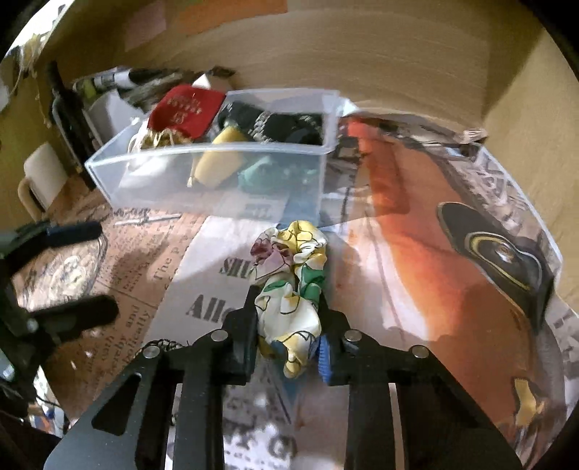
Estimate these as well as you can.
the red pouch at (184, 110) camera distance - 19.6 centimetres
the floral fabric scrunchie at (291, 274) camera distance - 11.1 centimetres
the spot at pixel (324, 103) camera distance - 22.5 centimetres
